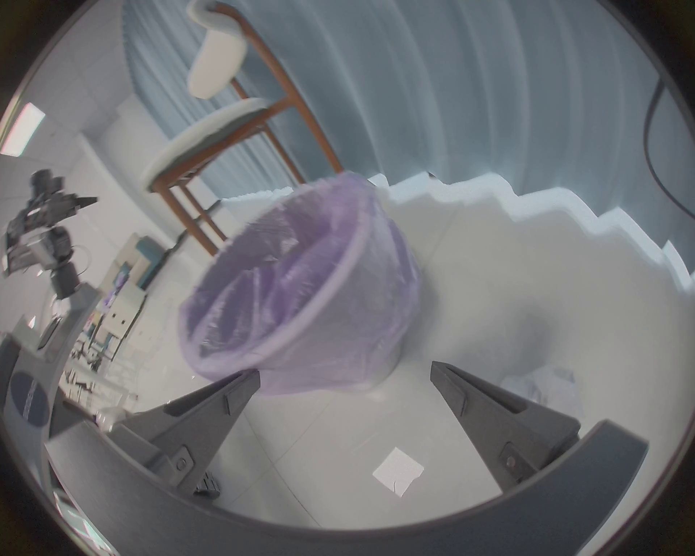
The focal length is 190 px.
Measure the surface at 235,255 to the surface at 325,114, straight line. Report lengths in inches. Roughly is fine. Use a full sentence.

A straight line from the surface at 235,255 to the surface at 325,114 would be 23 inches long.

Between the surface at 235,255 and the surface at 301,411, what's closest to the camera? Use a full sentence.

The surface at 235,255 and the surface at 301,411 differ in depth, and the closer of them is the surface at 235,255.

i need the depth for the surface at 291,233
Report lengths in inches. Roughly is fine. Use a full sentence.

Relative to the camera, the surface at 291,233 sits at a depth of 9 inches.

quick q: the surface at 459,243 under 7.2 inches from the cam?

No

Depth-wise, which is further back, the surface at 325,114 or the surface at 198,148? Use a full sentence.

Of the surface at 325,114 and the surface at 198,148, the one farther from the camera is the surface at 325,114.

